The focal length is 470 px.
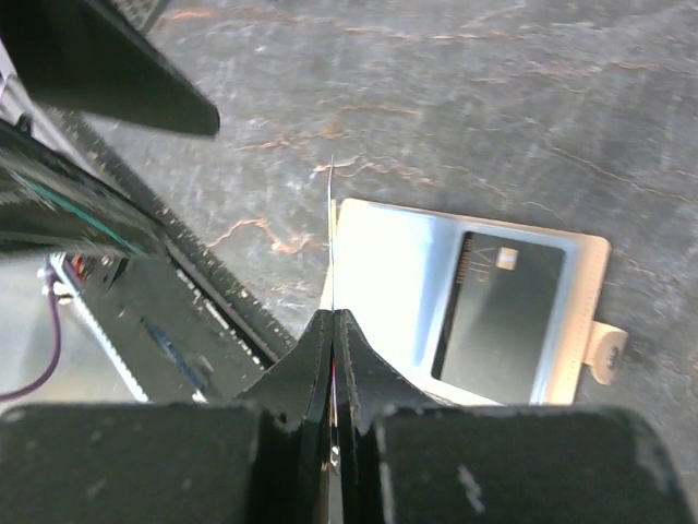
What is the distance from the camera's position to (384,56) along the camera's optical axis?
1.022 feet

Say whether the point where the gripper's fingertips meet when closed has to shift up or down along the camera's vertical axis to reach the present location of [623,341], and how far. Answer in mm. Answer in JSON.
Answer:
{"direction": "down", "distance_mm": 20}

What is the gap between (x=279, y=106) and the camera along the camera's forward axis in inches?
14.14

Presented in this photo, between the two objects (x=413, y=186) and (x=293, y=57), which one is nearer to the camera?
(x=413, y=186)

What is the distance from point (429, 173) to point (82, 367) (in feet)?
1.365

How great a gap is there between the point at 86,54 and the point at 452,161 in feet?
0.639

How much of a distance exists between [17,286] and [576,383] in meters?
0.639

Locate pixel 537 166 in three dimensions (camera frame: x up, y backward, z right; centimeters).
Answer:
(5.1, -25.4, 10.1)

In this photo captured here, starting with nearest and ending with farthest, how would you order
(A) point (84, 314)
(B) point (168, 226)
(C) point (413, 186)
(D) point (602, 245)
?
(D) point (602, 245) < (C) point (413, 186) < (B) point (168, 226) < (A) point (84, 314)

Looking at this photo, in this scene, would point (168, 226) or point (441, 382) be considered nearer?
point (441, 382)

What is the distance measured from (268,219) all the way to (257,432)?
13.10 inches

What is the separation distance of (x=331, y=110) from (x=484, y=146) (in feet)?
0.384

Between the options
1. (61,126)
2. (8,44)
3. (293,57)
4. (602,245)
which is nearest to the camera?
(8,44)

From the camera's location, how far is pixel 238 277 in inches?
14.69

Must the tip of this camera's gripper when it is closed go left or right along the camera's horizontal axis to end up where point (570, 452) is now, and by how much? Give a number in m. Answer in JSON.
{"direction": "right", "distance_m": 0.020}

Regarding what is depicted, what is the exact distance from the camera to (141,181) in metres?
0.455

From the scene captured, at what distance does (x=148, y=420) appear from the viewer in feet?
0.107

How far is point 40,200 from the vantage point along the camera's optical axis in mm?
129

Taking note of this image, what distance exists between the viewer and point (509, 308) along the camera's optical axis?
25.5cm

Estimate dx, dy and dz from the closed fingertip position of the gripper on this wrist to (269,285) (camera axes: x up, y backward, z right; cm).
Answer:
(0.0, -20.4, -5.5)

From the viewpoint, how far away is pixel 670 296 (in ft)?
0.717

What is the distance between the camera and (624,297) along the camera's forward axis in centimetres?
22.8

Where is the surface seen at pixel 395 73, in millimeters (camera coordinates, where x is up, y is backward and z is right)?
(122, -306, 30)

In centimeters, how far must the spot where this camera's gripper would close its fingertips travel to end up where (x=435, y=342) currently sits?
14.2

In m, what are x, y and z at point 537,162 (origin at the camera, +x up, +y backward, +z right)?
(0.054, -0.255, 0.101)

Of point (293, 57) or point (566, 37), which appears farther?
point (293, 57)

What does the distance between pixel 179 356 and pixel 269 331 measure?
10.3 centimetres
